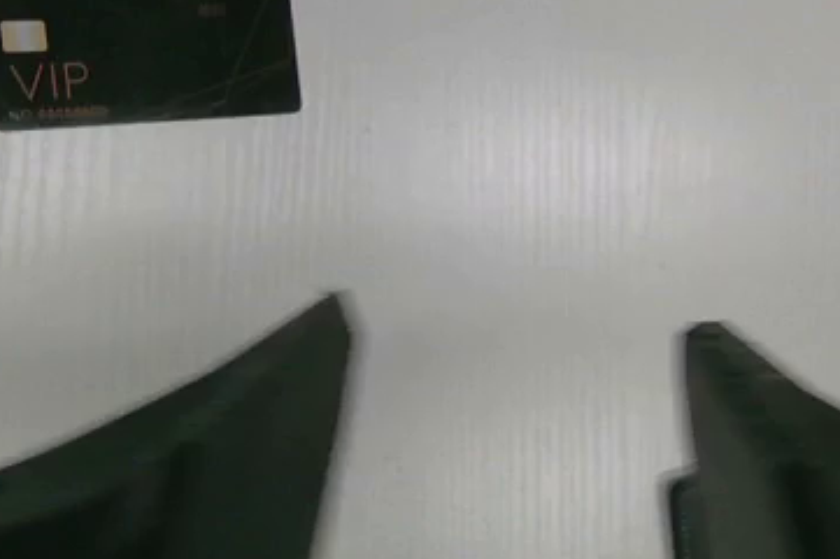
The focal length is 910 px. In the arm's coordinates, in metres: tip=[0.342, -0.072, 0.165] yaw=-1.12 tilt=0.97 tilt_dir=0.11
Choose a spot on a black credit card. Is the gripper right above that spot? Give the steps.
Black credit card: at (101, 29)
Going straight down, the gripper lands at: (317, 295)
Offset right in the image: about -0.060 m
Offset up in the image: about 0.077 m
Image right, in the arm's axes = (cos(yaw), sin(yaw)) = (cos(-1.12), sin(-1.12)) = (0.436, -0.900)
Image up, in the arm's axes = (-sin(yaw), cos(yaw)) = (0.900, 0.436)
Move = offset right * image right + offset up * image up = -0.060 * (0.436, -0.900) + 0.077 * (0.900, 0.436) = (0.043, 0.088) m
New position = tip + move = (0.342, -0.072) + (0.043, 0.088) = (0.385, 0.016) m
Length of the move = sqrt(0.043^2 + 0.088^2) = 0.098 m
Lined up (within 0.02 m)? 0.098 >= 0.02, so no
